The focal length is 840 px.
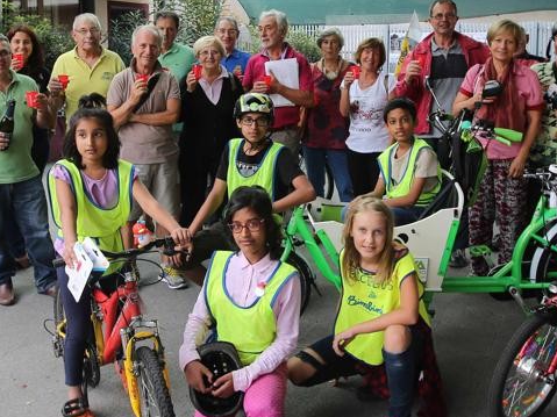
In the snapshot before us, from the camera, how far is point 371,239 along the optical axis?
10.5ft

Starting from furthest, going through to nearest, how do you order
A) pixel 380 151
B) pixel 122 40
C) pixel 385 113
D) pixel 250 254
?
pixel 122 40, pixel 380 151, pixel 385 113, pixel 250 254

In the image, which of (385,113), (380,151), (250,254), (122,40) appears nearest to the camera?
(250,254)

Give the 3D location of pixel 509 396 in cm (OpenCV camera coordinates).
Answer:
(88, 72, 319)

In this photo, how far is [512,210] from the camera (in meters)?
5.08

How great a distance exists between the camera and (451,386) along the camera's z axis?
3.81 m

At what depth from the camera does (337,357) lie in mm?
3330

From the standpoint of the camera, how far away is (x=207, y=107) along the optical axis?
17.9 feet

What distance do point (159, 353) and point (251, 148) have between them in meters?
1.73

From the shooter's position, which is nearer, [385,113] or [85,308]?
[85,308]

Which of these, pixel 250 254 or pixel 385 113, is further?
pixel 385 113

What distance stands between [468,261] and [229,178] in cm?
203

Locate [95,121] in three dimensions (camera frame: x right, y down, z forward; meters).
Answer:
(-0.73, -0.35, 3.36)

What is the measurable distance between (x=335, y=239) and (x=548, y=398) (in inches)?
50.8

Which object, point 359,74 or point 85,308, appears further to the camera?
point 359,74

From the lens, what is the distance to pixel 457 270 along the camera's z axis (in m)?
5.52

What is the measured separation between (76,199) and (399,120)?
1905mm

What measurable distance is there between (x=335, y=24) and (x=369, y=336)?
3827mm

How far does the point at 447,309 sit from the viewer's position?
4922 mm

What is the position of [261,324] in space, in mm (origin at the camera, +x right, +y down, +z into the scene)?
(-66, 441, 3194)

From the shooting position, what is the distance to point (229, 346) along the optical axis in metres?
3.18

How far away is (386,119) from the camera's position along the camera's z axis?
182 inches

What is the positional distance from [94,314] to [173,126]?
2.68m
